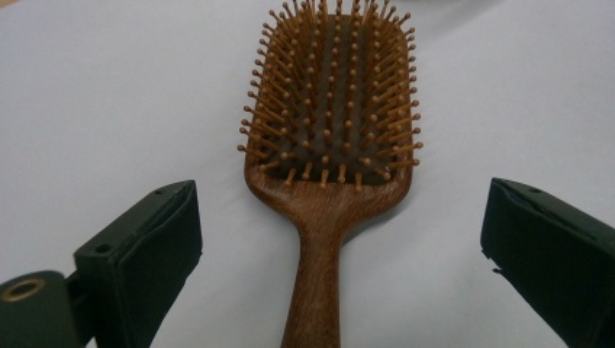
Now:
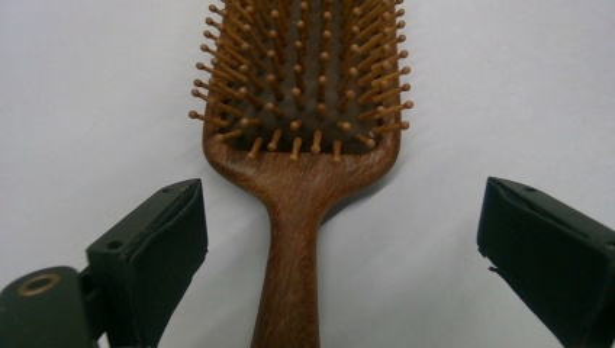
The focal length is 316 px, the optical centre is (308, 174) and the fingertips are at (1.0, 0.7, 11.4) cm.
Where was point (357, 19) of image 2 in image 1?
[377, 74]
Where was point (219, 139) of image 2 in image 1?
[262, 169]
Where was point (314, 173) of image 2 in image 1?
[338, 199]
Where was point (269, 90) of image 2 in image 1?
[303, 130]
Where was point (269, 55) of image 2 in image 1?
[305, 103]
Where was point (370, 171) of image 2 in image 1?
[386, 200]
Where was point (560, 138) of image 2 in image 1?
[555, 177]
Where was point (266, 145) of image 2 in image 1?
[299, 175]
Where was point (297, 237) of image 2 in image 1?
[323, 253]
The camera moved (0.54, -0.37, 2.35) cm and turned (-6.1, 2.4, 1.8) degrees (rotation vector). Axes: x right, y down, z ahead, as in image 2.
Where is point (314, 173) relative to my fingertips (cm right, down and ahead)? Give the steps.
Match in image 1: (338, 199)
Lens distortion: small
Without the rotation = (338, 199) rotated by (6.1, -2.4, -1.8) degrees = (325, 165)
Disparity in x = 325 - 314 = 11 px
Pixels from centre = 325 - 308 = 17 px
Depth = (focal length * move right - pixels from centre * move ahead) / disparity = (316 * 0.54 - 17 * 2.35) / 11 = (170.64 - 39.95) / 11 = 130.69 / 11 = 11.9 cm
Right of the camera = (x - centre x) * depth / focal length = (314 - 308) * 11.9 / 316 = 0.2 cm
Down from the camera = (y - centre y) * depth / focal length = (173 - 174) * 11.9 / 316 = 0.0 cm
From the fingertips = (right, down, depth) - fingertips = (0.2, 0.0, 11.9) - (1.0, 0.7, 11.4) = (-0.8, -0.7, 0.5) cm
Between the fingers? maybe
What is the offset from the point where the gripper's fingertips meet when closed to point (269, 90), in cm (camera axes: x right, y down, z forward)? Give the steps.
Match in image 1: (303, 130)
Lens distortion: small
Without the rotation = (303, 130) rotated by (6.1, -2.4, -1.8) degrees = (288, 95)
Disparity in x = 288 - 269 = 19 px
Pixels from centre = 288 - 308 = -20 px
Depth = (focal length * move right - pixels from centre * move ahead) / disparity = (316 * 0.54 - (-20) * 2.35) / 19 = (170.64 - (-47)) / 19 = 217.64 / 19 = 11.5 cm
Right of the camera = (x - centre x) * depth / focal length = (269 - 308) * 11.5 / 316 = -1.4 cm
Down from the camera = (y - centre y) * depth / focal length = (90 - 174) * 11.5 / 316 = -3.1 cm
From the fingertips = (right, down, depth) - fingertips = (-1.4, -3.1, 11.5) - (1.0, 0.7, 11.4) = (-2.4, -3.8, 0.1) cm
Between the fingers? no
